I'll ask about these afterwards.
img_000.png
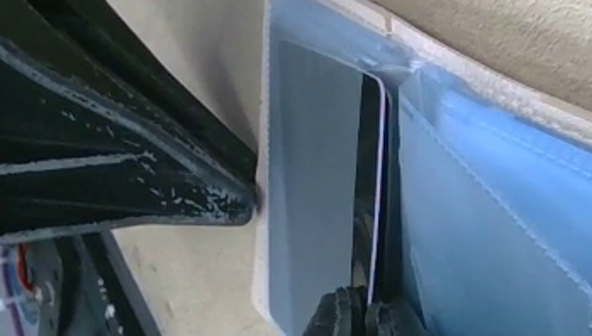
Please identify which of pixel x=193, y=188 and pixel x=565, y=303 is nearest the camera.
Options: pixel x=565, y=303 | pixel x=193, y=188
pixel x=565, y=303
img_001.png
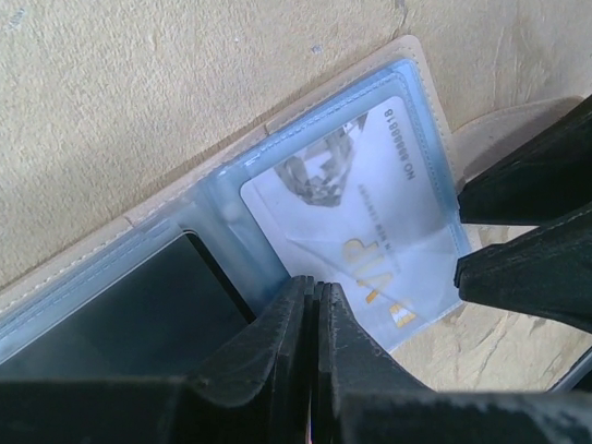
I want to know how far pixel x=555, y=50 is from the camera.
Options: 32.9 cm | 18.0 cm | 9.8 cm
18.0 cm
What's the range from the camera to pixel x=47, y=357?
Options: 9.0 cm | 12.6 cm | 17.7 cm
12.6 cm
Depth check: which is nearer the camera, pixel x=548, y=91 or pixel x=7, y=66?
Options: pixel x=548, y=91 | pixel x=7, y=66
pixel x=7, y=66
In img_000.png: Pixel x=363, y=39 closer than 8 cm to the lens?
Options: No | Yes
No
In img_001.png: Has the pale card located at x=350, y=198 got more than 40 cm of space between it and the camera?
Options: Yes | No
No
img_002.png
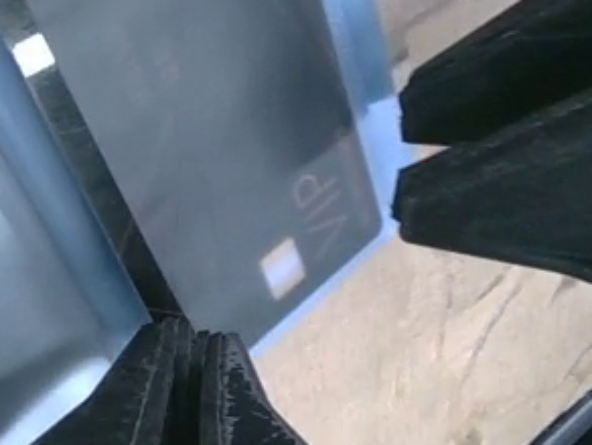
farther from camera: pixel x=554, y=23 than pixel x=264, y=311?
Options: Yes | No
No
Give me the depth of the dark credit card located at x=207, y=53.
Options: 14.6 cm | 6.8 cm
14.6 cm
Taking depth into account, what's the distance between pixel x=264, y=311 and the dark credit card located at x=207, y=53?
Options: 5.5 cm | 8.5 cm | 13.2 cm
5.5 cm
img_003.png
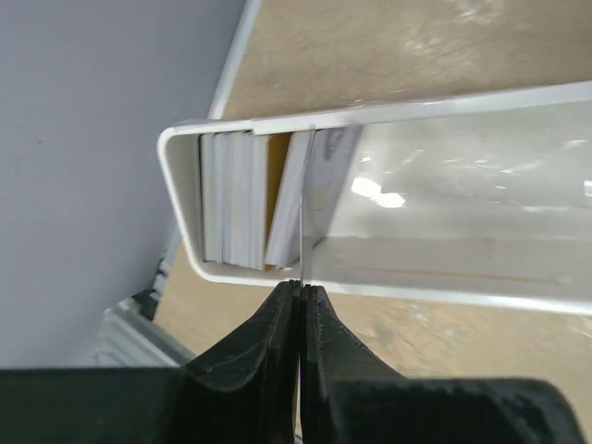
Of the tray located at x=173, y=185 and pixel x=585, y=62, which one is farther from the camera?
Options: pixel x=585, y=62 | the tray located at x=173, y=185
the tray located at x=173, y=185
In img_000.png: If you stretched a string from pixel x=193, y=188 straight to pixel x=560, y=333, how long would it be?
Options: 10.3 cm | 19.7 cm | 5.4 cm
10.3 cm
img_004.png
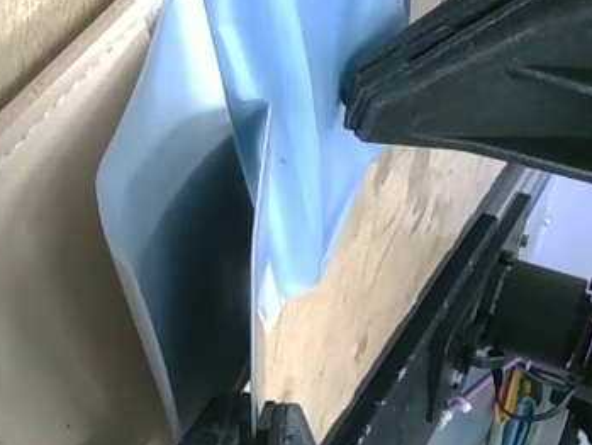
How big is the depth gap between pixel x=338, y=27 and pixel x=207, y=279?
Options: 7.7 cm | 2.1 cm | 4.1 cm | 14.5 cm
2.1 cm
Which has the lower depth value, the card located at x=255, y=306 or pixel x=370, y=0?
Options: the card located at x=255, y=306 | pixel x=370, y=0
the card located at x=255, y=306
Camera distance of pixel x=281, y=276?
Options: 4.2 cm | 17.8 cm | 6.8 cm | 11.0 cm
17.8 cm
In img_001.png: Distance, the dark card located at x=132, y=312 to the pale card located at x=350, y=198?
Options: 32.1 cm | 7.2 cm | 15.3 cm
7.2 cm
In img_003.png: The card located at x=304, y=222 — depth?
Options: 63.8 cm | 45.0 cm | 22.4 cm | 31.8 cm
22.4 cm
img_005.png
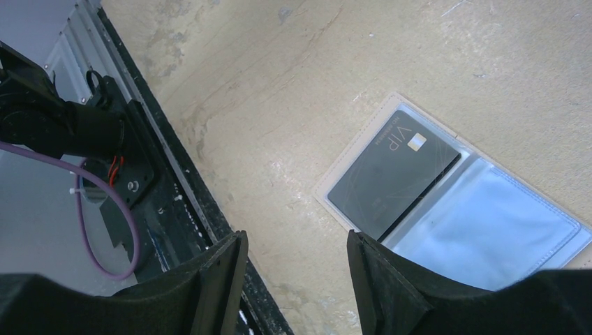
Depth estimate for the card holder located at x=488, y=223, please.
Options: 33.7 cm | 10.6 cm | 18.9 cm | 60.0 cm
18.9 cm
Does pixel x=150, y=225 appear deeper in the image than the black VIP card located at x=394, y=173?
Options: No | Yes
Yes
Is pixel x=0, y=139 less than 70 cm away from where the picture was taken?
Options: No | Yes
Yes
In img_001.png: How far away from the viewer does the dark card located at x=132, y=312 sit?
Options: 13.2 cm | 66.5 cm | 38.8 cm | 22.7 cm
13.2 cm
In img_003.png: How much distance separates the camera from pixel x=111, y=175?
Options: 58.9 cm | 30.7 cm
30.7 cm
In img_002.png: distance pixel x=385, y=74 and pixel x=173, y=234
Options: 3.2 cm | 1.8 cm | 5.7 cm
5.7 cm
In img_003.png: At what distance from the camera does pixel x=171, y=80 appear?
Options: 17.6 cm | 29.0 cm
29.0 cm
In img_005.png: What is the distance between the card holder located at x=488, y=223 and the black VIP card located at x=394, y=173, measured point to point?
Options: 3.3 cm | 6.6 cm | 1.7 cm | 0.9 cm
6.6 cm
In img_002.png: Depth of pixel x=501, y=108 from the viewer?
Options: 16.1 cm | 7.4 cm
16.1 cm
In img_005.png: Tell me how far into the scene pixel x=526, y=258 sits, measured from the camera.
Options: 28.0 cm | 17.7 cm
17.7 cm
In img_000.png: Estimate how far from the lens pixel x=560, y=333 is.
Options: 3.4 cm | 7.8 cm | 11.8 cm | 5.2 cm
11.8 cm
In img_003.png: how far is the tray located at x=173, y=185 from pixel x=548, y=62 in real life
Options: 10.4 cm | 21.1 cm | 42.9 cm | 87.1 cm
21.1 cm
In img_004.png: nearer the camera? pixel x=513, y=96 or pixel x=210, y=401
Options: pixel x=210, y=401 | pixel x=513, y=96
pixel x=210, y=401
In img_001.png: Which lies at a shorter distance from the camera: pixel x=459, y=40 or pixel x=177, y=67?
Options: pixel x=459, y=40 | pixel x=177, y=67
pixel x=177, y=67
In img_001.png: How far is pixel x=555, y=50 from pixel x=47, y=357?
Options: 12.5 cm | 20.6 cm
20.6 cm
